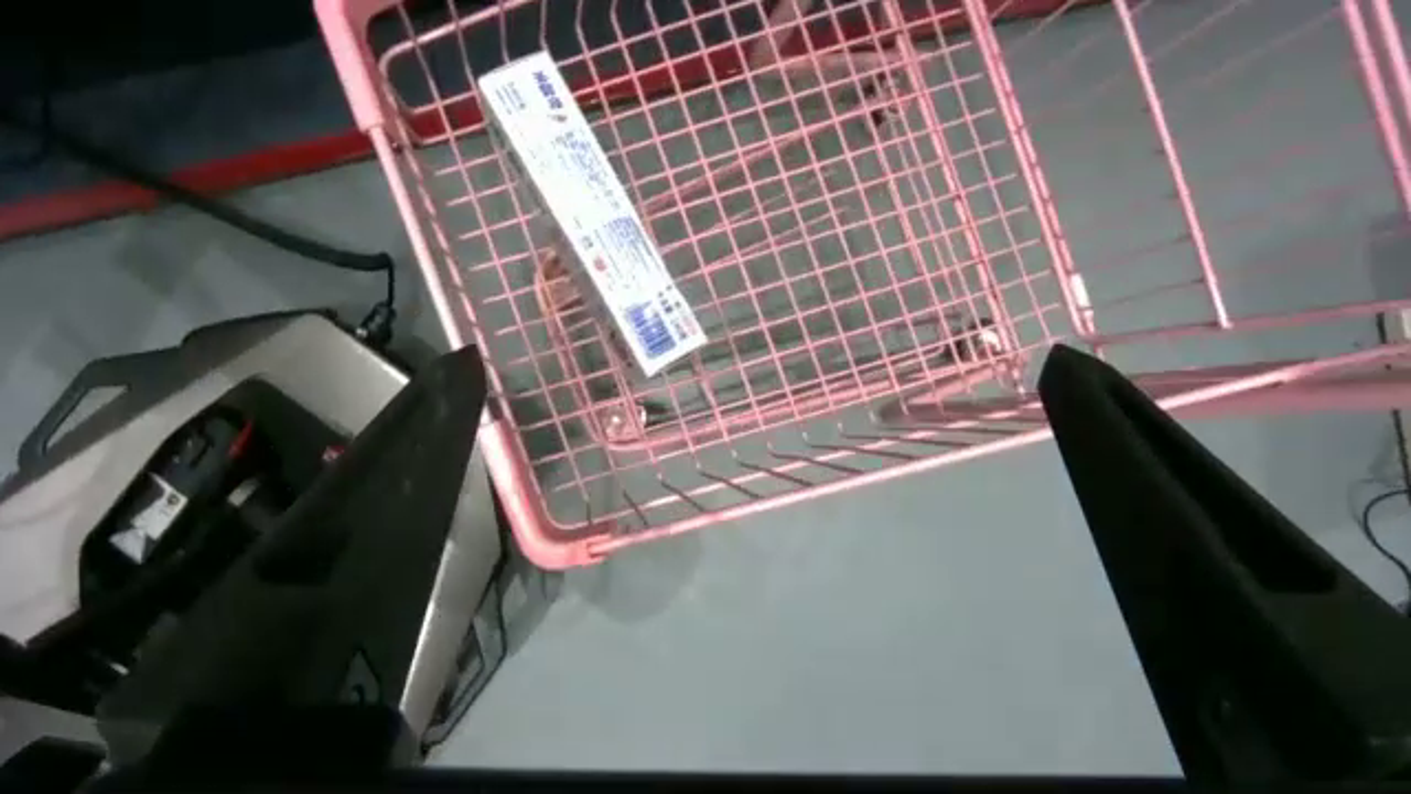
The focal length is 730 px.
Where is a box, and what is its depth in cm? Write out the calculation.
Location: (591, 212)
Opposite edges: (507, 64), (674, 362)
Size in the image = √((674 - 507)² + (362 - 64)²) = 342 px
True size ≈ 19.7 cm
Depth = focal length · true size / size in the image = 730 · 19.7 / 342 = 42.0 cm
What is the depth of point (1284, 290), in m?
1.16
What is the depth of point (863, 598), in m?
1.09
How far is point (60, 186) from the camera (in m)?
0.93
